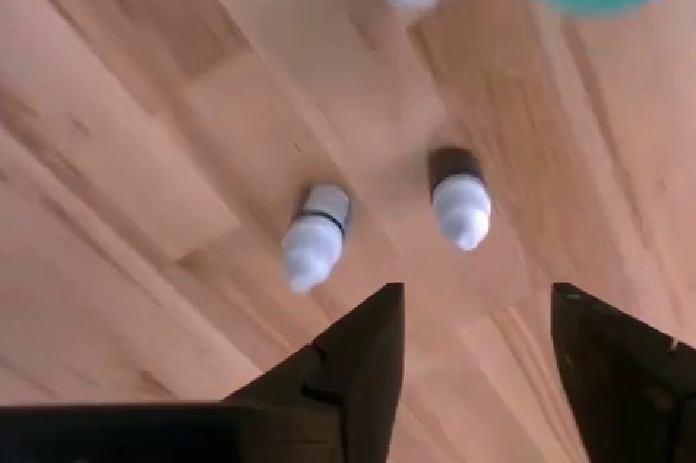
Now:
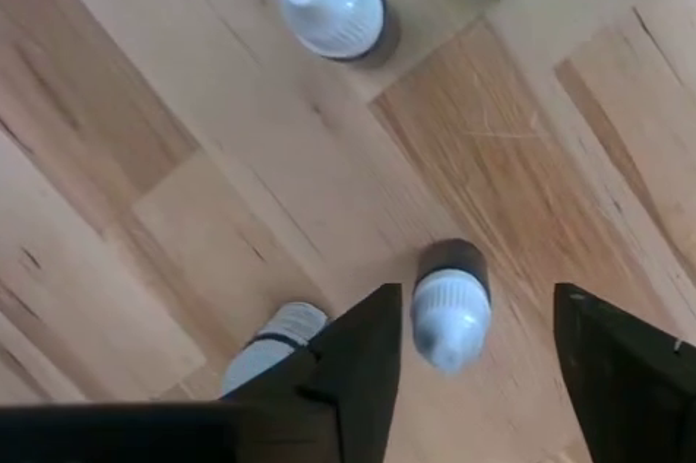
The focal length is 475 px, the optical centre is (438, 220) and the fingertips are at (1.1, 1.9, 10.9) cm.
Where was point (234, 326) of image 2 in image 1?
[271, 200]
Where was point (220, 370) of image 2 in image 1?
[259, 236]
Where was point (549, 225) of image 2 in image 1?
[532, 143]
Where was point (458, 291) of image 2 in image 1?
[473, 194]
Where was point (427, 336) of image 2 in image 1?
[452, 225]
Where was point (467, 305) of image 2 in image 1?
[479, 205]
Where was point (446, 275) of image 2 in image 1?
[460, 179]
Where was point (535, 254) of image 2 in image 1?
[519, 164]
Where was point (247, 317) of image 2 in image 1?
[282, 194]
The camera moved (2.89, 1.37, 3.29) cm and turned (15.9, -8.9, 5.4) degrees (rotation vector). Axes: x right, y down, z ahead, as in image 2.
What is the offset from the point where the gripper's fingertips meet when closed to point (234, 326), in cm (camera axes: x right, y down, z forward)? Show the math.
In image 1: (271, 200)
Lens distortion: small
Corrected for the turn = (271, 200) rotated by (-15.9, 8.9, -5.4) degrees = (352, 345)
Disparity in x = 352 - 234 = 118 px
Pixels from centre = 352 - 438 = -86 px
Depth = (focal length · move right - pixels from centre · move ahead) / disparity = (475 · 2.89 - (-86) · 3.29) / 118 = (1372.75 - (-282.94)) / 118 = 1655.69 / 118 = 14.0 cm
Right of the camera = (x - centre x) · depth / focal length = (234 - 438) · 14.0 / 475 = -6.0 cm
Down from the camera = (y - centre y) · depth / focal length = (326 - 220) · 14.0 / 475 = 3.1 cm
Offset = (right, down, depth) - fingertips = (-6.0, 3.1, 14.0) - (1.1, 1.9, 10.9) = (-7.1, 1.2, 3.1) cm
Between the fingers? no
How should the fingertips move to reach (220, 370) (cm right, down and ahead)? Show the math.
In image 1: (259, 236)
Lens distortion: small
Corrected for the turn = (259, 236) rotated by (-15.9, 8.9, -5.4) degrees = (341, 383)
Disparity in x = 341 - 220 = 121 px
Pixels from centre = 341 - 438 = -97 px
Depth = (focal length · move right - pixels from centre · move ahead) / disparity = (475 · 2.89 - (-97) · 3.29) / 121 = (1372.75 - (-319.13)) / 121 = 1691.88 / 121 = 14.0 cm
Right of the camera = (x - centre x) · depth / focal length = (220 - 438) · 14.0 / 475 = -6.4 cm
Down from the camera = (y - centre y) · depth / focal length = (370 - 220) · 14.0 / 475 = 4.4 cm
Offset = (right, down, depth) - fingertips = (-6.4, 4.4, 14.0) - (1.1, 1.9, 10.9) = (-7.5, 2.5, 3.1) cm
Between the fingers? no
